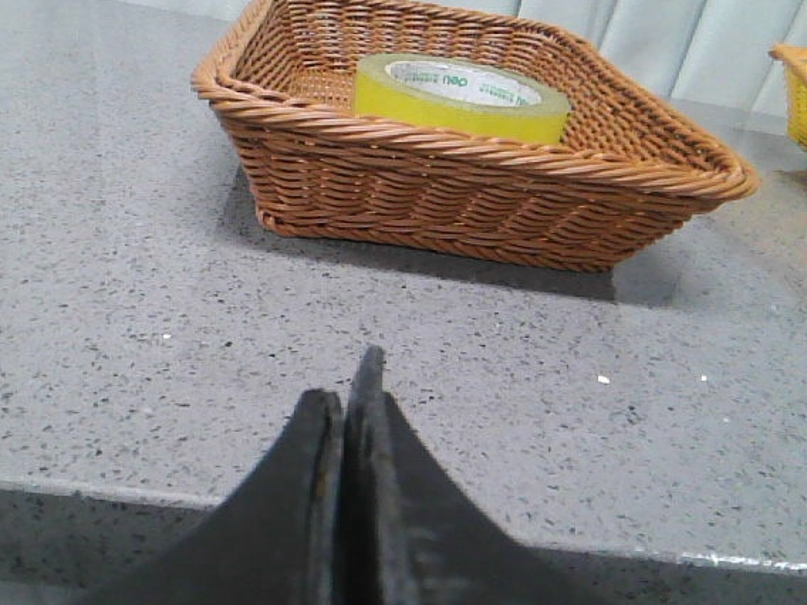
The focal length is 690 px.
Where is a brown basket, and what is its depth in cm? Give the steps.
Position in the image: (466, 200)
Edges: (199, 97), (755, 174)
Size in the image = √((755 − 199)² + (174 − 97)²) = 561 px
Real size ≈ 23.1 cm
Depth = focal length × real size ÷ size in the image = 690 × 23.1 ÷ 561 = 28.4 cm
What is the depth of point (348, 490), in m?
0.103
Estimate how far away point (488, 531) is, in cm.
7.5
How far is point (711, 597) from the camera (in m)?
0.196
